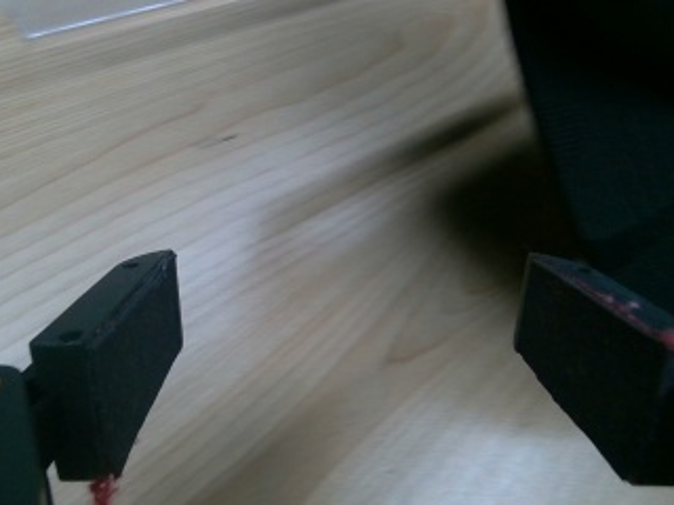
range to the point at (590,476):
15.9 cm
the point at (630,402) or the point at (439,215) farther away:
The point at (439,215)
depth to the point at (112,371):
6.8 cm
more distant of the point at (241,59) / the point at (264,240):
The point at (241,59)
